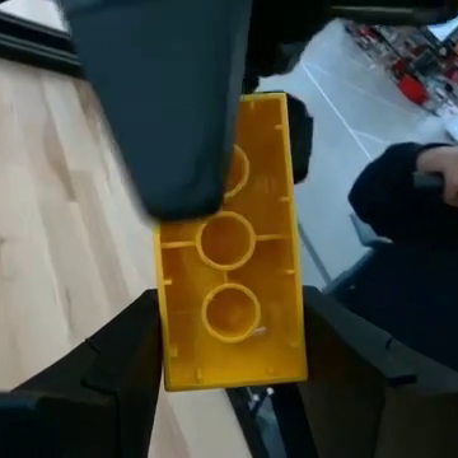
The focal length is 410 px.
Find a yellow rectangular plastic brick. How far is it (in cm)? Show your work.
Location: (228, 266)
Edge pixels: (155, 247), (296, 236)
Apparent span = √((296 - 155)² + (247 - 236)²) = 141 px
Physical span ≈ 3.1 cm
Depth = focal length × physical span / apparent span = 410 × 3.1 / 141 = 9.0 cm
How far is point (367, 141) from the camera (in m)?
3.789
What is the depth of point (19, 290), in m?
0.346
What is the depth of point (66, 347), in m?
0.340
